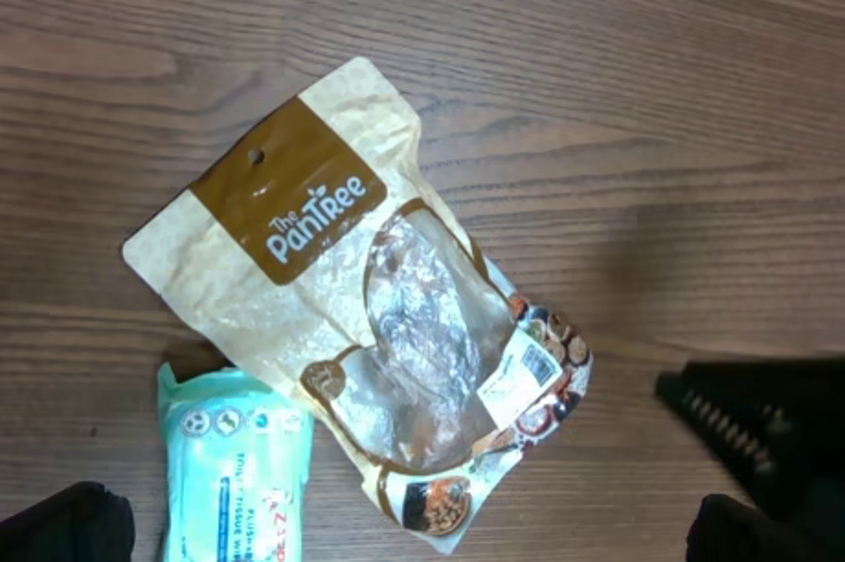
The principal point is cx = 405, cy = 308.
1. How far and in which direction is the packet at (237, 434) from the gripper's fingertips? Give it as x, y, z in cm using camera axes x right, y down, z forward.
(-8.1, 2.8, 19.5)
